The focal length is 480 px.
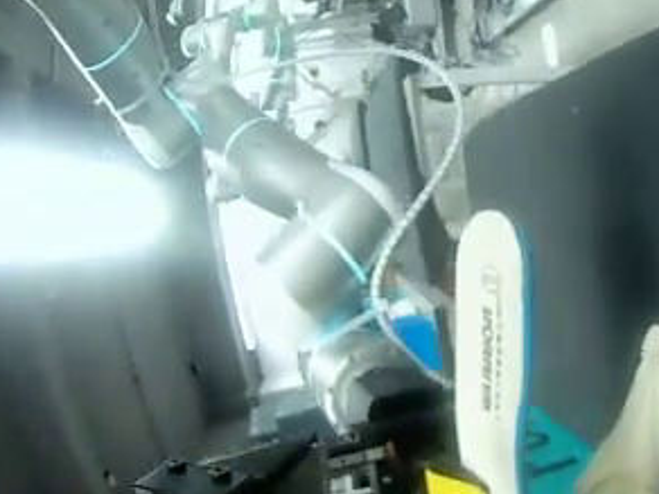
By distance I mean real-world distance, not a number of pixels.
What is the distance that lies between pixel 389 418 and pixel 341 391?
3.24 inches

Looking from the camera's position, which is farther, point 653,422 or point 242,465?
point 653,422

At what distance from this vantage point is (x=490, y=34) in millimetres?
2144

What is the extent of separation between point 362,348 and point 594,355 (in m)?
0.221

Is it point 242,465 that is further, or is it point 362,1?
point 362,1

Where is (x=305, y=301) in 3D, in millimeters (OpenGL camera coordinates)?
(-23, -49, -441)

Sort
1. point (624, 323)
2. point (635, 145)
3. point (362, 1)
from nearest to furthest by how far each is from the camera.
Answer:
point (635, 145) → point (624, 323) → point (362, 1)

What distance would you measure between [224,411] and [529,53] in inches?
225.67

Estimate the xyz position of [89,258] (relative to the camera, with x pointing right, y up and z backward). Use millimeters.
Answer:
(-2163, -58, -3831)

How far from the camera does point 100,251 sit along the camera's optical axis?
13.258 ft

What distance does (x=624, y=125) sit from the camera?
0.293m

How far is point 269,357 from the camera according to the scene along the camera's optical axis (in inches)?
254.89

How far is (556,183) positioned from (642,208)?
141 mm

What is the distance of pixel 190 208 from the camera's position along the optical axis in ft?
19.119

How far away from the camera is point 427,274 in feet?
4.354

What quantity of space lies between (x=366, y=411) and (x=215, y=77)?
519 mm

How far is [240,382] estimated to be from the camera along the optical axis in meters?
6.263

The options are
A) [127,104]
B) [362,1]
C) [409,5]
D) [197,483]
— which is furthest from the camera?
[362,1]

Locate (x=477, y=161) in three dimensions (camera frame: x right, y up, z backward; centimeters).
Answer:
(21.2, 12.8, -67.0)

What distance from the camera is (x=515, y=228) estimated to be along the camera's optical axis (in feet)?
0.574

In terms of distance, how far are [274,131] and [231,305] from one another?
18.723ft

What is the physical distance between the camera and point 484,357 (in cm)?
20.6

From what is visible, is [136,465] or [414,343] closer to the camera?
[414,343]
